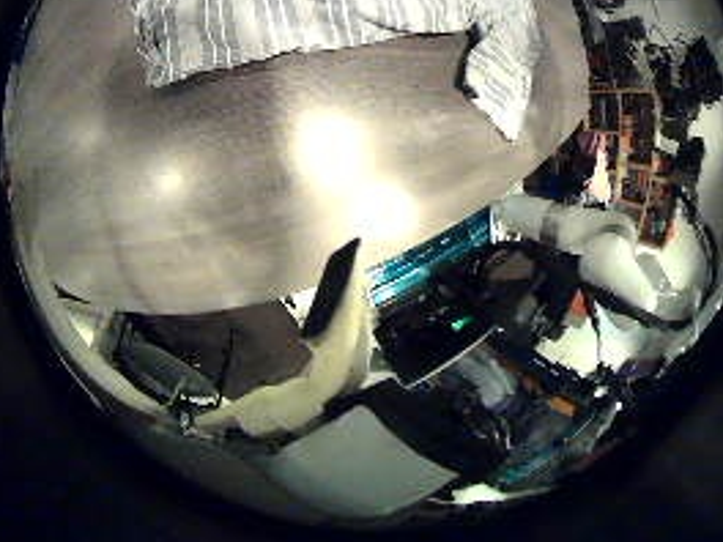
[INFO] point 357,58 range from camera: 12.2 cm
[INFO] camera depth of point 250,253: 21.1 cm
[INFO] depth of point 497,307: 39.8 cm
